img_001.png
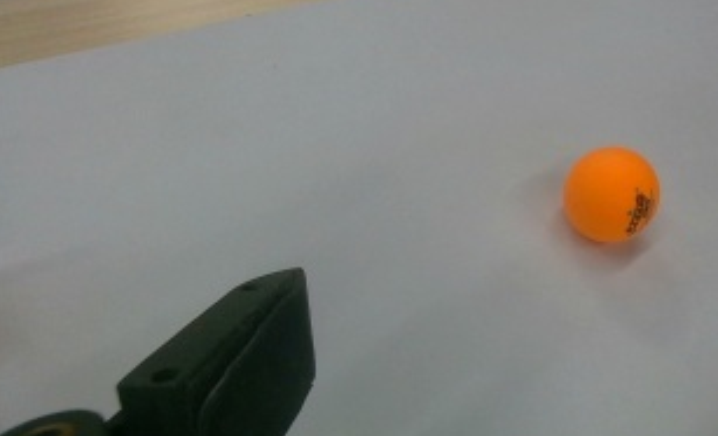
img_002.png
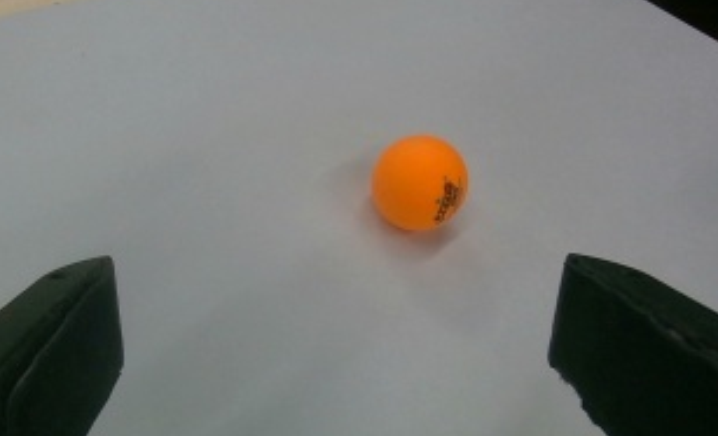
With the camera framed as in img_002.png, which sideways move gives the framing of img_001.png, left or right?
Left.
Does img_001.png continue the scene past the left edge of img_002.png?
Yes.
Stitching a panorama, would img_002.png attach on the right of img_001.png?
Yes.
